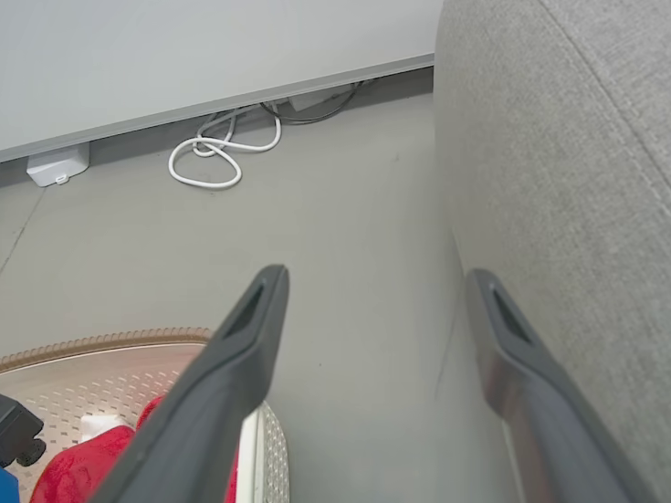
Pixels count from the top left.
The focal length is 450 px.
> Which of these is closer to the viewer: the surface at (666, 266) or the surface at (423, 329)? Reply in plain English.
That's the surface at (666, 266).
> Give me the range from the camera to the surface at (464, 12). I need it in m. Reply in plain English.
Around 0.284 meters.
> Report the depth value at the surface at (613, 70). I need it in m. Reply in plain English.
Depth: 0.158 meters.
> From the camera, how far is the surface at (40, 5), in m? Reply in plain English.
About 0.585 meters from the camera.
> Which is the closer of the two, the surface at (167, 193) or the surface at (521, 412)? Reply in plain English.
The surface at (521, 412), it seems.
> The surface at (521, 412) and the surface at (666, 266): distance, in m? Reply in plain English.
It's about 0.086 meters.
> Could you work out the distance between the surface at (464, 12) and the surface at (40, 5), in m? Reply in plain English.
Roughly 0.566 meters in a straight line.
